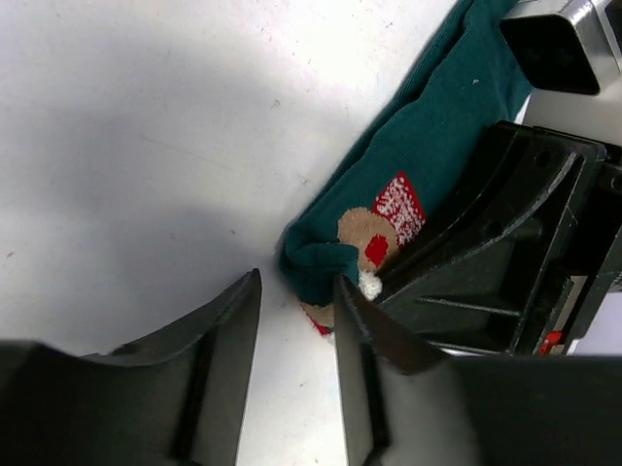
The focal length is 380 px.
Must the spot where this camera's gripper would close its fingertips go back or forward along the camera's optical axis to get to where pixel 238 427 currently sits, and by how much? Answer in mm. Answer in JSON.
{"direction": "back", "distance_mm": 37}

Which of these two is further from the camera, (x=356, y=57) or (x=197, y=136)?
(x=356, y=57)

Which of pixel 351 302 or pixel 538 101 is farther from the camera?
pixel 538 101

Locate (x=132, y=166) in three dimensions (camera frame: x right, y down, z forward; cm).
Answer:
(-5.2, -2.0, 11.1)

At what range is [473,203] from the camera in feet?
0.57

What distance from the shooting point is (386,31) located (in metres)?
0.15

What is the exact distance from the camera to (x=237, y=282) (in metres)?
0.13

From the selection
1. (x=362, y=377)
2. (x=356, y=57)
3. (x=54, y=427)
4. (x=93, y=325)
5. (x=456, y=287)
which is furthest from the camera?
(x=456, y=287)

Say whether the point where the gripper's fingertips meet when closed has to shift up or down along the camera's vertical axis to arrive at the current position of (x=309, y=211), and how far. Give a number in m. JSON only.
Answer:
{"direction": "up", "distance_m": 0.028}

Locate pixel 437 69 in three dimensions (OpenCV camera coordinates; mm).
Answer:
(57, -74, 168)

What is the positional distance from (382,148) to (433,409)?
5.44 inches

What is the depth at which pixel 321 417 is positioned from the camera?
21.8cm

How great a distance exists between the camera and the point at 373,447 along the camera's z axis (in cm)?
6.5

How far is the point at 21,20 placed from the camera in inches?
3.37

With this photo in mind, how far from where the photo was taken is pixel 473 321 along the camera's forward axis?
18.6 centimetres

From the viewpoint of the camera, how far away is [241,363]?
0.372 feet

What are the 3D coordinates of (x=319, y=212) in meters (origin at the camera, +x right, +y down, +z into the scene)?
(0.004, -0.010, 0.155)

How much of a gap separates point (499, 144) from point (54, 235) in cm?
17.7

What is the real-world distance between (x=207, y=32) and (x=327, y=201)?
0.243ft

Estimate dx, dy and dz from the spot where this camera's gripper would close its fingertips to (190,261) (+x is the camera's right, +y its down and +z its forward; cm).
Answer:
(-3.6, -0.9, -1.6)

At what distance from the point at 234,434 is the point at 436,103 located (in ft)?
0.51

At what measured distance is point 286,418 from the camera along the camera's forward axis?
19.8 centimetres

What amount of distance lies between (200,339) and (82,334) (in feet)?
0.20

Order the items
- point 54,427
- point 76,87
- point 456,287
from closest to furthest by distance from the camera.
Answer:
point 54,427 < point 76,87 < point 456,287

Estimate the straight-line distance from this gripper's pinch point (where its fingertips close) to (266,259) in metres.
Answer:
0.01

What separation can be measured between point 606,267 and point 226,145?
157 millimetres

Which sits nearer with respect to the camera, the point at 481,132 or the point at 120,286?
the point at 120,286
